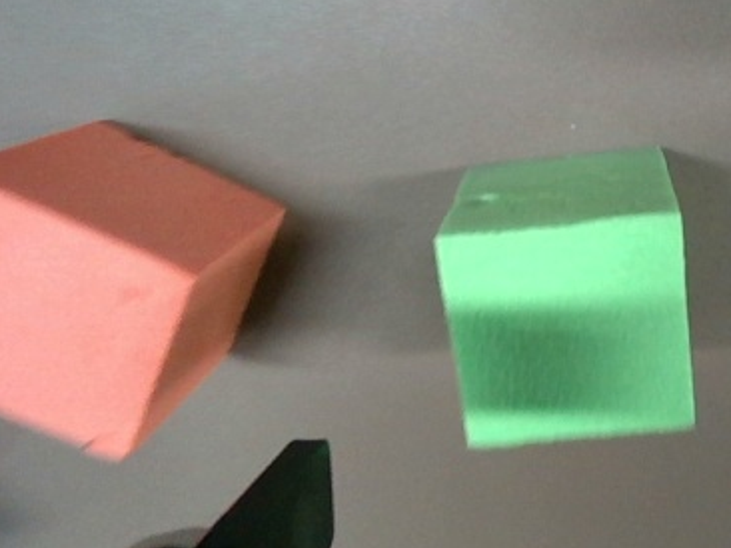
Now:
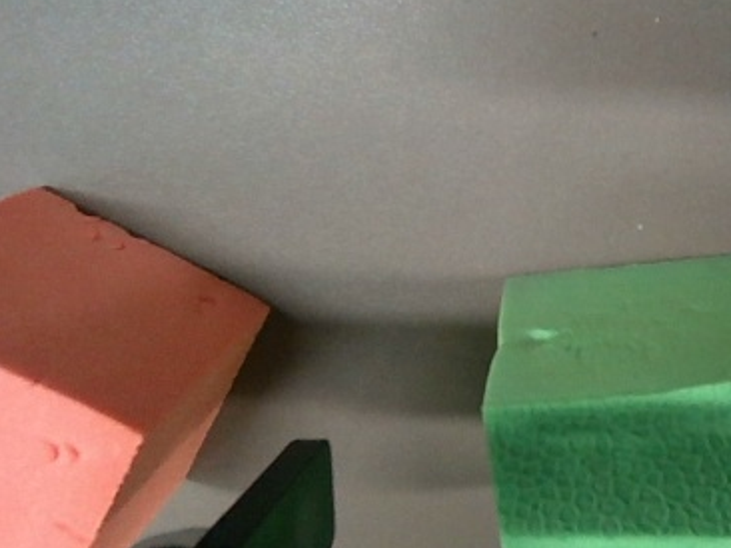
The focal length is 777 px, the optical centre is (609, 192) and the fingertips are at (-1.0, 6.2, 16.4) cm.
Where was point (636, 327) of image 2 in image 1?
[560, 190]
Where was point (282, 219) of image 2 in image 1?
[289, 136]
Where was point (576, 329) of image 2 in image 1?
[514, 193]
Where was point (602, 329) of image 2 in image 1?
[534, 193]
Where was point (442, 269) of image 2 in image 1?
[417, 168]
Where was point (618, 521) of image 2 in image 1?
[540, 329]
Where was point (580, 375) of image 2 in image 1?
[511, 218]
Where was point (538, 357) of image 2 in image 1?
[482, 210]
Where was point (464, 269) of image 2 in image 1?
[434, 167]
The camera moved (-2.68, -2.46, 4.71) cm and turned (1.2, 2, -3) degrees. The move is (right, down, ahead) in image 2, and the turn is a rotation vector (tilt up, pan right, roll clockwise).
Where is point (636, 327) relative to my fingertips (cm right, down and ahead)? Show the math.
In image 1: (560, 190)
Lens distortion: small
Without the rotation = (560, 190) rotated by (-1.2, -2, 3) degrees = (532, 203)
Shift in y = 203 - 327 = -124 px
Pixels from centre = 203 - 192 = 11 px
Depth = (focal length · move down - pixels from centre · move ahead) / shift = (777 · (-2.46) - 11 · 4.71) / (-124) = (-1911.42 - 51.81) / (-124) = -1963.23 / (-124) = 15.8 cm
Right of the camera = (x - centre x) · depth / focal length = (636 - 609) · 15.8 / 777 = 0.5 cm
Down from the camera = (y - centre y) · depth / focal length = (327 - 192) · 15.8 / 777 = 2.7 cm
Offset = (right, down, depth) - fingertips = (0.5, 2.7, 15.8) - (-1.0, 6.2, 16.4) = (1.5, -3.5, -0.6) cm
If I closed now, would that point be between the fingertips? no
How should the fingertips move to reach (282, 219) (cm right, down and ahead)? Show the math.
In image 1: (289, 136)
Lens distortion: small
Without the rotation = (289, 136) rotated by (-1.2, -2, 3) degrees = (260, 134)
Shift in y = 134 - 219 = -85 px
Pixels from centre = 134 - 192 = -58 px
Depth = (focal length · move down - pixels from centre · move ahead) / shift = (777 · (-2.46) - (-58) · 4.71) / (-85) = (-1911.42 - (-273.18)) / (-85) = -1638.24 / (-85) = 19.3 cm
Right of the camera = (x - centre x) · depth / focal length = (282 - 609) · 19.3 / 777 = -8.1 cm
Down from the camera = (y - centre y) · depth / focal length = (219 - 192) · 19.3 / 777 = 0.7 cm
Offset = (right, down, depth) - fingertips = (-8.1, 0.7, 19.3) - (-1.0, 6.2, 16.4) = (-7.1, -5.5, 2.9) cm
If I closed now, would that point be between the fingertips? no
